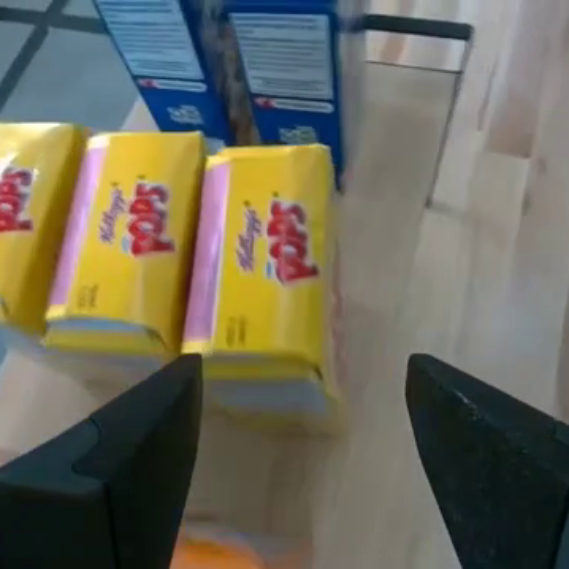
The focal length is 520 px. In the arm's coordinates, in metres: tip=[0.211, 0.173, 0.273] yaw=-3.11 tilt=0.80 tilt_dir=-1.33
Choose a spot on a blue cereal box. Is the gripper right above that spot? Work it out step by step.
Blue cereal box: at (171, 34)
Spot straight below the gripper: (366, 480)
Offset right in the picture: about -0.058 m
Offset up in the picture: about 0.163 m
Picture right, in the arm's axes = (cos(yaw), sin(yaw)) = (cos(-3.11), sin(-3.11)) = (-1.000, -0.032)
Picture up, in the arm's axes = (-sin(yaw), cos(yaw)) = (0.032, -1.000)
Move = offset right * picture right + offset up * picture up = -0.058 * (-1.000, -0.032) + 0.163 * (0.032, -1.000) = (0.063, -0.161) m
Goal = tip + move = (0.211, 0.173) + (0.063, -0.161) = (0.274, 0.012) m
Length of the move = sqrt(0.063^2 + (-0.161)^2) = 0.173 m
Lined up (within 0.02 m)? 0.173 >= 0.02, so no
